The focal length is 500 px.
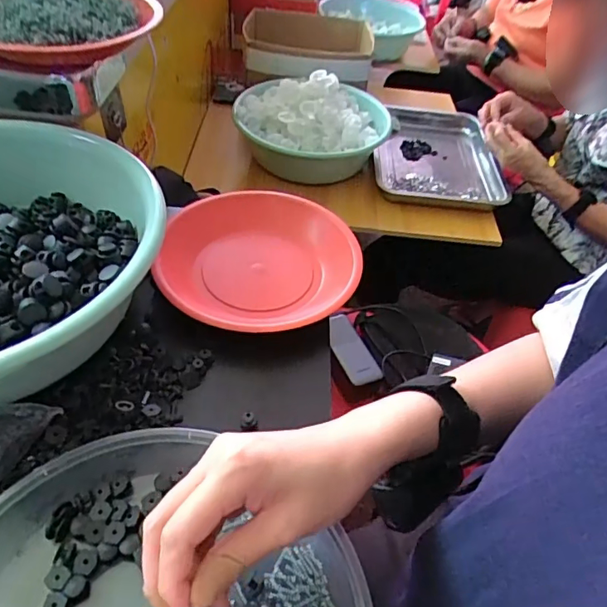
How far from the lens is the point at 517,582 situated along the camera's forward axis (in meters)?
0.211

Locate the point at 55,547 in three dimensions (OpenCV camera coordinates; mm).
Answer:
(-155, 153, 313)

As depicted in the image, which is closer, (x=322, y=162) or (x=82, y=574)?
(x=82, y=574)

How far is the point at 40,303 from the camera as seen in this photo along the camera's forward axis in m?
0.329

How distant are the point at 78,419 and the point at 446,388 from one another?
0.261 metres

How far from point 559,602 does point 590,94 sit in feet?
3.858

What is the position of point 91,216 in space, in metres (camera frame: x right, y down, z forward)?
(-0.183, -0.075, 0.432)

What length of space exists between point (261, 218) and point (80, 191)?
0.592 feet

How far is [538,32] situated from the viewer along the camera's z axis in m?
1.607

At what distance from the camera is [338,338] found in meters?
0.754

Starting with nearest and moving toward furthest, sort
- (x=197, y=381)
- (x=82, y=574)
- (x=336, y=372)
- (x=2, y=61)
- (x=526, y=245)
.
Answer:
(x=82, y=574), (x=197, y=381), (x=2, y=61), (x=336, y=372), (x=526, y=245)

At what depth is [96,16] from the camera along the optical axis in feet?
1.572

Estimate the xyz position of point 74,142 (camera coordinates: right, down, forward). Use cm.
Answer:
(-21.5, -15.1, 47.0)

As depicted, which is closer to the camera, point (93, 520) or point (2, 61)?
point (93, 520)

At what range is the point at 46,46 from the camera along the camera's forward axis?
1.435 feet

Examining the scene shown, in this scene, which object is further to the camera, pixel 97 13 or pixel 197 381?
pixel 97 13

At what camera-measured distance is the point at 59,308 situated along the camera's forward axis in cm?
33.4

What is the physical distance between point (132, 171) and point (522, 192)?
1.108 metres

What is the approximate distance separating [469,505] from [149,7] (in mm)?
539

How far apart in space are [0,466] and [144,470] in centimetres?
9.2

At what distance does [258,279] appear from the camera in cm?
49.2

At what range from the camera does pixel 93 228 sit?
0.419m

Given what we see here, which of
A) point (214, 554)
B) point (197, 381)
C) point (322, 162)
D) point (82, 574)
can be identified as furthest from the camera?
point (322, 162)
